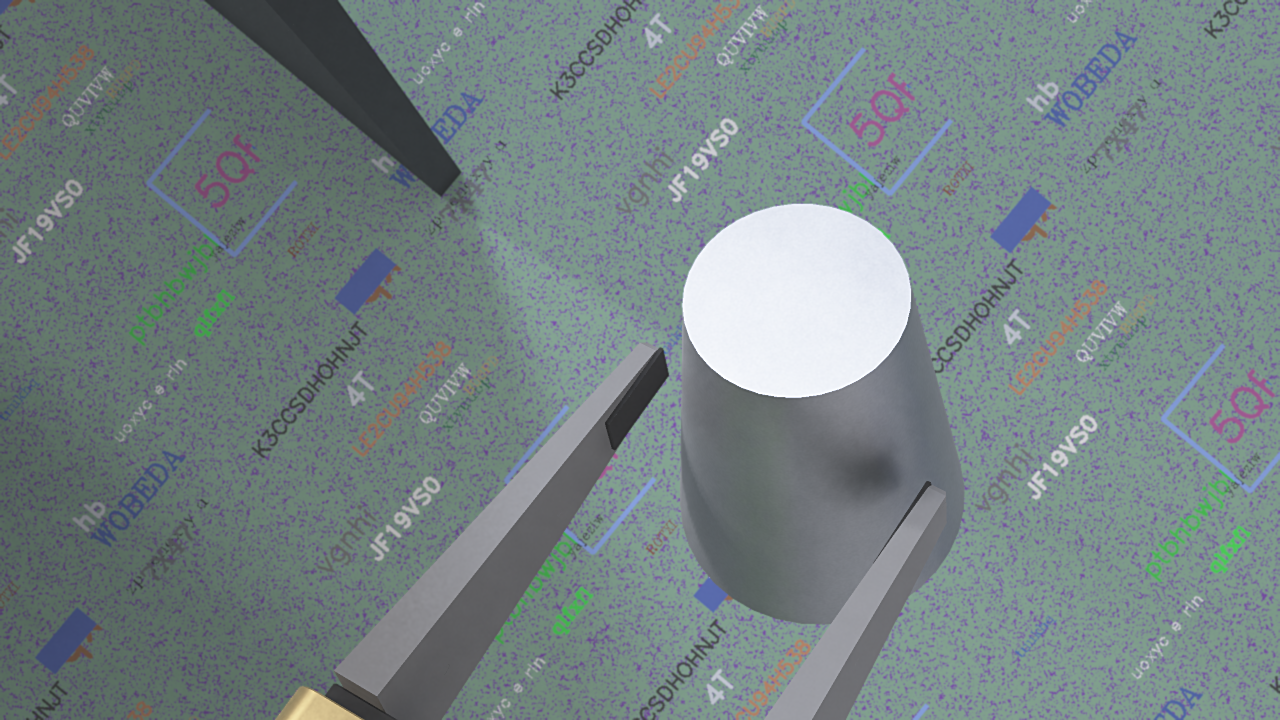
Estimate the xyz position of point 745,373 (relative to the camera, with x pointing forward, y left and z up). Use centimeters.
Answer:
(54.5, -2.4, -0.3)

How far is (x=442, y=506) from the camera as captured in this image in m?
1.487

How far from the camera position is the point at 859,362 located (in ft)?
1.780

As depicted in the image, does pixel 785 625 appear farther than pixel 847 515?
Yes

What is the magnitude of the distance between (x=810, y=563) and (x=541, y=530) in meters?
0.067

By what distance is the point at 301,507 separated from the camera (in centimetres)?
148.7

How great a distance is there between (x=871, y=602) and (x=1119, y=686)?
3.194 ft

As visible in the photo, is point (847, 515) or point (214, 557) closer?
point (847, 515)

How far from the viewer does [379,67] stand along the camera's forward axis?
1.037 meters

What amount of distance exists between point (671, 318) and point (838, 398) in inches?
37.36

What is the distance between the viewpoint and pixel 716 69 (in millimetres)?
1494

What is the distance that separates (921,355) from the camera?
56.4cm

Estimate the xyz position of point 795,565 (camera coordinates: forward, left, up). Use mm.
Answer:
(596, -38, -50)

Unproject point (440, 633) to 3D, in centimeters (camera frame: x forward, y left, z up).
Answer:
(56.1, 4.6, -6.3)

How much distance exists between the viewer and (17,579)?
1486 millimetres

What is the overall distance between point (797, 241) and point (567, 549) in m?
0.940

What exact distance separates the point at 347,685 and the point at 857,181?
38.44 inches

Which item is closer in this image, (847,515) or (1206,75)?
(847,515)

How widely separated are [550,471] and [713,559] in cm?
6.0

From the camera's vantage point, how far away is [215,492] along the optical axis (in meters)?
1.488

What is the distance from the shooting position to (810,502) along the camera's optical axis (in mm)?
573
